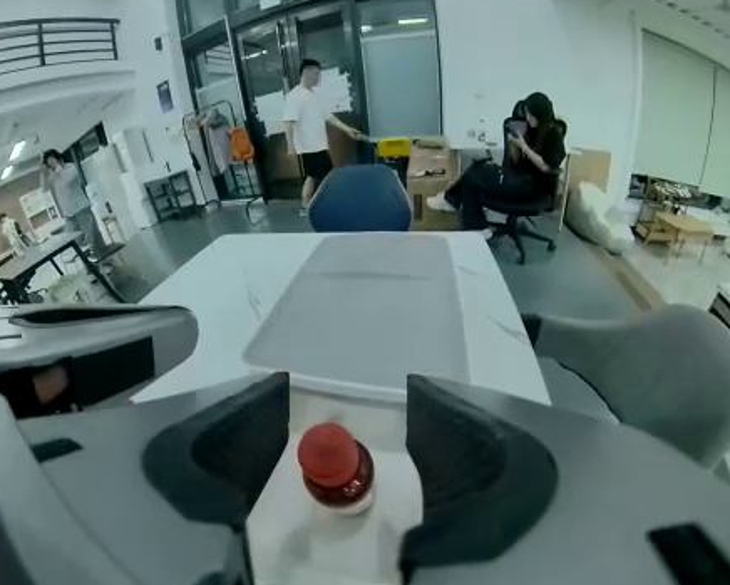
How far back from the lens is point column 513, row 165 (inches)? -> 59.9 inches.
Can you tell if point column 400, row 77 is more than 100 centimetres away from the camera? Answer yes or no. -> Yes.
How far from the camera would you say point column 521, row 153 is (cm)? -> 142.7 centimetres.
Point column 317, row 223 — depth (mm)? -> 1015 millimetres.
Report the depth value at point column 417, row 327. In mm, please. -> 230 millimetres.
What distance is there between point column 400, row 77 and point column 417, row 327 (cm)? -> 312.9 centimetres.
